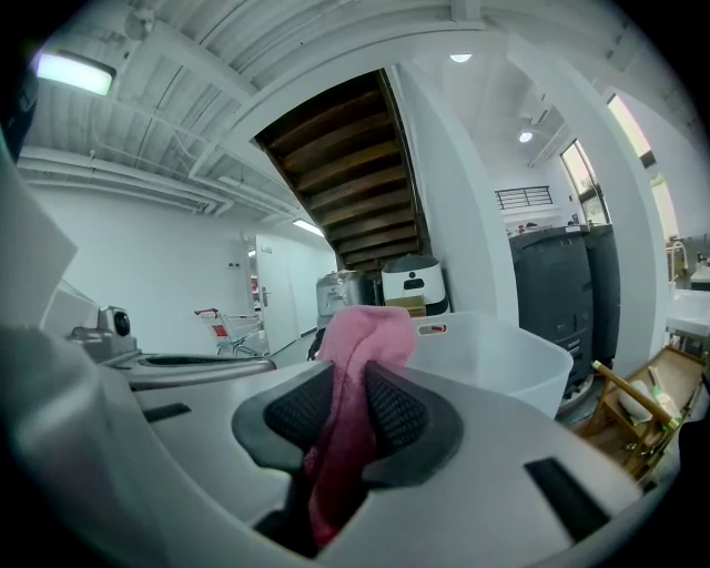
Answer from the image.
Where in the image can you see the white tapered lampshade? This photo doesn't show any white tapered lampshade.
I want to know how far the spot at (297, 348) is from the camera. 2.71m
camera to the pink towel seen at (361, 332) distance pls 0.12m
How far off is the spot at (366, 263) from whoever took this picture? 2.67m
